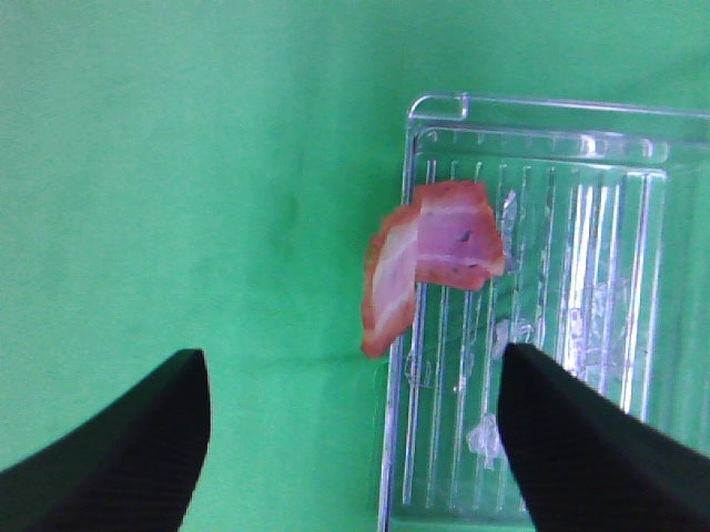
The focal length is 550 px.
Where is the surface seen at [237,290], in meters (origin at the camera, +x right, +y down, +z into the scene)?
(-0.052, 0.023, 0.249)

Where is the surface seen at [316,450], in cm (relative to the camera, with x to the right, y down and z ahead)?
(-1.7, 9.7, 25.5)

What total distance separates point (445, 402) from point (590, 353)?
0.072 m

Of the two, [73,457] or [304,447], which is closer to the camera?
[73,457]

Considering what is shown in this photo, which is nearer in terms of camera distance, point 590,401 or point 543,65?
point 590,401

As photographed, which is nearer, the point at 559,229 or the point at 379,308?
the point at 379,308

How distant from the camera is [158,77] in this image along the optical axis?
0.243 metres

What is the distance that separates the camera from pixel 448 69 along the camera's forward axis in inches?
9.76

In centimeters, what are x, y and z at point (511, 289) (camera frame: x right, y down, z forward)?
(7.4, 2.2, 25.4)

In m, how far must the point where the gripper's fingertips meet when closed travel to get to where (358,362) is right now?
0.135

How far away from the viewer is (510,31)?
24.8 centimetres

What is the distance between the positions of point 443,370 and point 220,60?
0.173 m

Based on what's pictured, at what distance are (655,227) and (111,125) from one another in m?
0.249

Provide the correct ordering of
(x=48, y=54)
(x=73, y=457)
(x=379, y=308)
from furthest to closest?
(x=48, y=54) > (x=379, y=308) > (x=73, y=457)

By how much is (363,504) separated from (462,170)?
162 millimetres

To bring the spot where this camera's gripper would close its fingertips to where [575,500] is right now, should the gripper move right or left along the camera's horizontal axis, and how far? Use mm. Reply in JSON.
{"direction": "right", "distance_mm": 35}

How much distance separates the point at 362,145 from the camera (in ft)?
0.813

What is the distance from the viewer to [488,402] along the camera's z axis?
25.6cm

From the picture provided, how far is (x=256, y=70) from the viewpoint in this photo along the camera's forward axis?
0.244m

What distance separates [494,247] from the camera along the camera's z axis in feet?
0.817

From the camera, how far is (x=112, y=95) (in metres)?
0.242

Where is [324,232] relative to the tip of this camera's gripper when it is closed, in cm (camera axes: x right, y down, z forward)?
(-1.3, -3.6, 12.9)

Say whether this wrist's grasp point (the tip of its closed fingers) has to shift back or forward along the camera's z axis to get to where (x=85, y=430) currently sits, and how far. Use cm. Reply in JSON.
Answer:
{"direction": "back", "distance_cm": 3.6}

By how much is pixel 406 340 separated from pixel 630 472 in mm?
183

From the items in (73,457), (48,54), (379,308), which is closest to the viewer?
(73,457)

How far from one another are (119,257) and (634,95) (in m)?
0.244

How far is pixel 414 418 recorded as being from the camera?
0.255 meters
